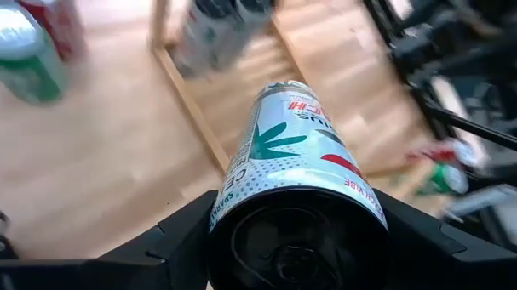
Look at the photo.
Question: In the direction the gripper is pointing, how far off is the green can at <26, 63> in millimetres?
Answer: About 190 mm, forward only.

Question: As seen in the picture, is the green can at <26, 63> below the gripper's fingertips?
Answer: No.

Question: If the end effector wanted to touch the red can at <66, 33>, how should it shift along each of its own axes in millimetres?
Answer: The move is 251 mm to the left, 81 mm up and 261 mm forward.

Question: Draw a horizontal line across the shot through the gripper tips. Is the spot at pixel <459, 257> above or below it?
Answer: In the shot, the spot at pixel <459, 257> is below the gripper tips.

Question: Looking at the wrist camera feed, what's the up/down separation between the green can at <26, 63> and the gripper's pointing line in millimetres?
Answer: Approximately 49 mm up.

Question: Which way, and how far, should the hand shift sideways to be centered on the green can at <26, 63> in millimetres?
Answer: Estimate: 249 mm to the left.

